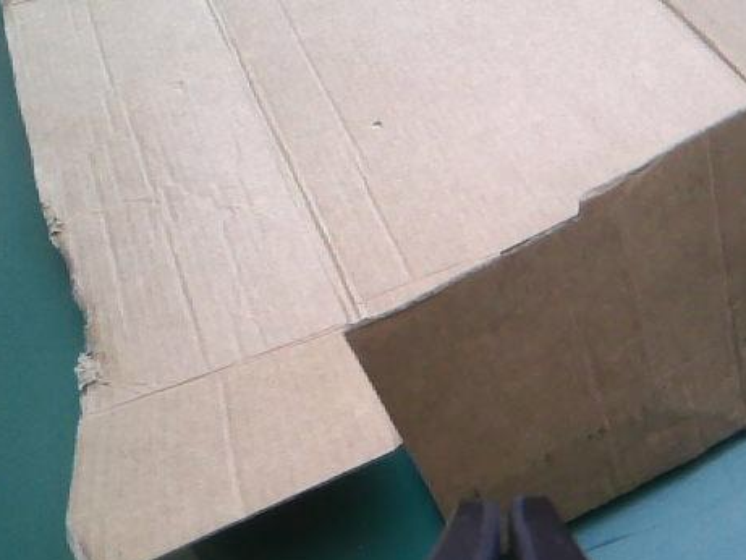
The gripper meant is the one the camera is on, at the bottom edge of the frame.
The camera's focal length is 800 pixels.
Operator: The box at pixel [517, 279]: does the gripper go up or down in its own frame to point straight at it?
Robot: It's up.
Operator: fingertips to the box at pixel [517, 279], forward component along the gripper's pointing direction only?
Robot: 0.075 meters more.
